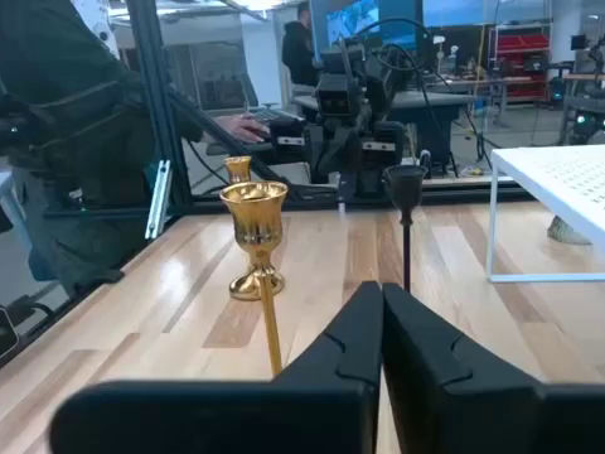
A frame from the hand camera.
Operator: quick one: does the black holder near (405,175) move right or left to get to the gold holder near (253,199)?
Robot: Left.
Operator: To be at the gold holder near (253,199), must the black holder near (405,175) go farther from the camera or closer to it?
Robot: Closer.
